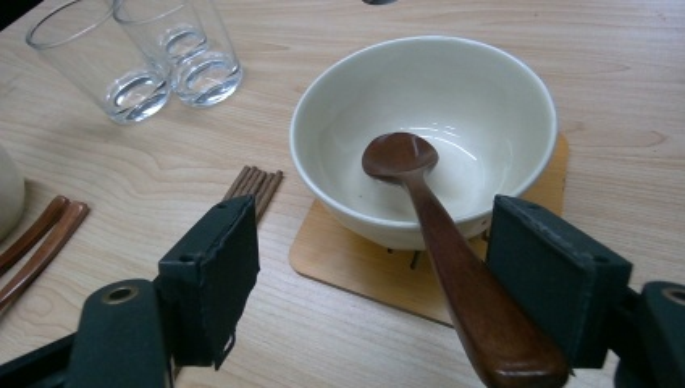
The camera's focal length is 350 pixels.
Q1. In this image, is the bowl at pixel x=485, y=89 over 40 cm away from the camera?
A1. nope

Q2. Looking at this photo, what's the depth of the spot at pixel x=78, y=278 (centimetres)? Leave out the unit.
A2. 23.6

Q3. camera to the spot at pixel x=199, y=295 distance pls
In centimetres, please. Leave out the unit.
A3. 6.7

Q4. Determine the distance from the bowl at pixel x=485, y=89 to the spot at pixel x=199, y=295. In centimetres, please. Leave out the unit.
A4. 17.9

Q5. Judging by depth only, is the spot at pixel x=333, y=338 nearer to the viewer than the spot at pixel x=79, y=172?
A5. yep

